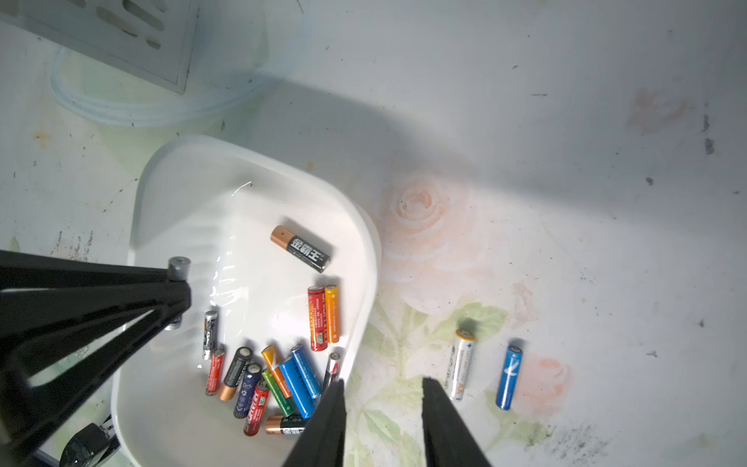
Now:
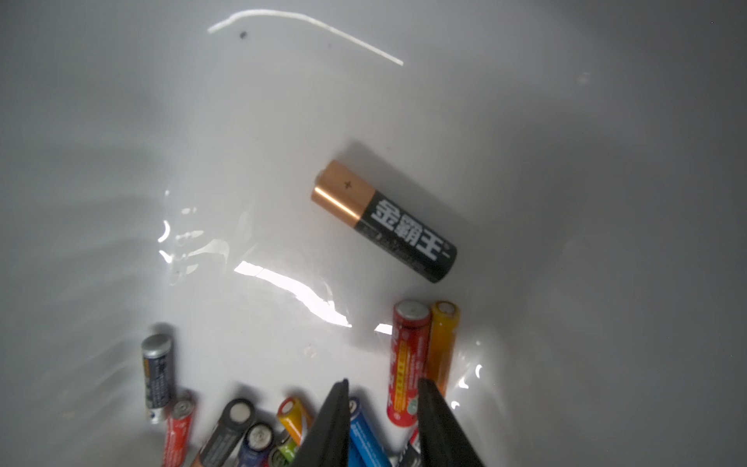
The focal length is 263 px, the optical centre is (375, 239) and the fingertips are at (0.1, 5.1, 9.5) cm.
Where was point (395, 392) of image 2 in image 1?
[311, 331]
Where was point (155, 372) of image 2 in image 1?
[209, 327]
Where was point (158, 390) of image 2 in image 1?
[209, 338]
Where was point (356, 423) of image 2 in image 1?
[297, 353]
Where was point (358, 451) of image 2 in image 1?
[298, 369]
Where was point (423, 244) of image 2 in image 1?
[311, 255]
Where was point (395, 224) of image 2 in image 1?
[300, 247]
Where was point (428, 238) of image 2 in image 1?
[314, 252]
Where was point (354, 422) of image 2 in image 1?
[295, 353]
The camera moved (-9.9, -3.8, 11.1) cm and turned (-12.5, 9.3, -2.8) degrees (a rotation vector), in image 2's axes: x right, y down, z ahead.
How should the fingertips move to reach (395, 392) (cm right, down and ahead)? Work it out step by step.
Match in image 1: (311, 331)
Lens distortion: small
With the camera's turn undone = (311, 331) rotated by (12.5, -9.3, 2.8) degrees = (265, 269)
Parallax in x = 265 - 395 = -130 px
Pixels from centre = 265 - 375 = -110 px
Depth = (focal length · move right - pixels from centre · move ahead) / parallax = (263 · (-9.9) - (-110) · 11.1) / (-130) = (-2603.7 - (-1221)) / (-130) = -1382.7 / (-130) = 10.6 cm
Right of the camera ≈ 0.8 cm
Down from the camera ≈ 5.7 cm
Offset = (right, down, depth) - fingertips = (0.8, 5.7, 10.6) - (0.1, 5.1, 9.5) = (0.7, 0.6, 1.1) cm
Between the fingers? maybe
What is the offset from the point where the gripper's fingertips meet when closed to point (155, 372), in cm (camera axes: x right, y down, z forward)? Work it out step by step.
Match in image 1: (209, 327)
Lens distortion: small
With the camera's turn undone = (209, 327) rotated by (12.5, -9.3, 2.8) degrees = (149, 264)
Parallax in y = 264 - 372 = -108 px
Pixels from centre = 264 - 239 = 25 px
Depth = (focal length · move down - pixels from centre · move ahead) / parallax = (263 · (-3.8) - 25 · 11.1) / (-108) = (-999.4 - 277.5) / (-108) = -1276.9 / (-108) = 11.8 cm
Right of the camera ≈ -9.9 cm
Down from the camera ≈ 5.6 cm
Offset = (right, down, depth) - fingertips = (-9.9, 5.6, 11.8) - (0.1, 5.1, 9.5) = (-10.0, 0.5, 2.3) cm
Between the fingers? no
